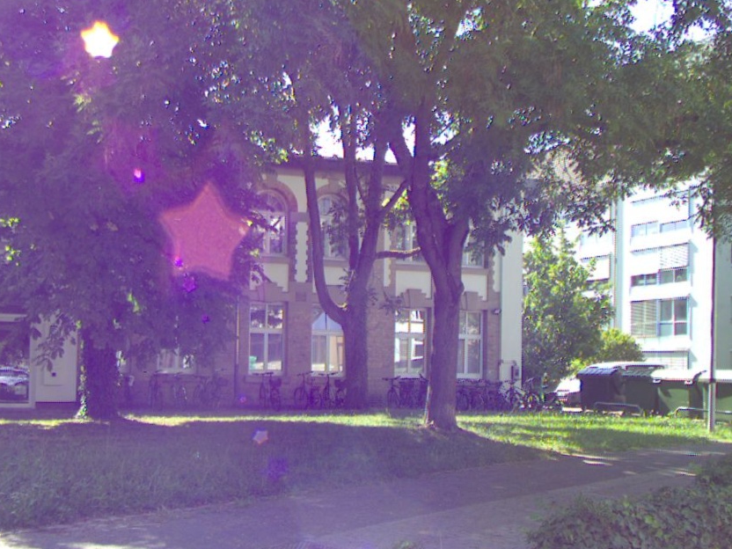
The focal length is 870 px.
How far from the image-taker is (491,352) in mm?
30325

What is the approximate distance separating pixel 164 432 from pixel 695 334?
150ft

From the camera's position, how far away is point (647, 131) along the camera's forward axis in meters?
12.1

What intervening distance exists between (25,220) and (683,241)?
164 feet

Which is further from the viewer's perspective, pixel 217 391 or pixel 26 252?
pixel 217 391

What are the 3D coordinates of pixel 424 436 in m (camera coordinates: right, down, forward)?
(0.89, 2.48, 14.01)

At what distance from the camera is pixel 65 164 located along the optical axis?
11833 millimetres

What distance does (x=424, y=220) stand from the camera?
520 inches

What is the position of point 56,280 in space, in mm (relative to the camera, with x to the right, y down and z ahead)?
(-4384, 54, 11945)

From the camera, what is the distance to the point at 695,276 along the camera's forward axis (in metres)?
54.9

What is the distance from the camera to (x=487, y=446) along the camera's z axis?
43.5 feet

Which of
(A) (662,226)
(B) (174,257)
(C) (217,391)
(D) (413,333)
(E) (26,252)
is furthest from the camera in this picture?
(A) (662,226)

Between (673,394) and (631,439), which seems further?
(673,394)

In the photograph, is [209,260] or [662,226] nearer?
[209,260]

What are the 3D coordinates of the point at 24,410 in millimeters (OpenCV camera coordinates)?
(-8304, 3159, 20141)

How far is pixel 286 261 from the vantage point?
90.6ft

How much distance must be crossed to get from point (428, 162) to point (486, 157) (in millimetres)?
4601

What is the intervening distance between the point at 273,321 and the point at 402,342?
176 inches

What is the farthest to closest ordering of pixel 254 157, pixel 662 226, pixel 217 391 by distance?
pixel 662 226 > pixel 217 391 > pixel 254 157

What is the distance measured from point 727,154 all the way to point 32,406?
61.1ft

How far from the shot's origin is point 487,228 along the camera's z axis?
8.03m

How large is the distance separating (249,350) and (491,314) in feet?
28.1

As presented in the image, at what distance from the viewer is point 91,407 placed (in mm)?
17626
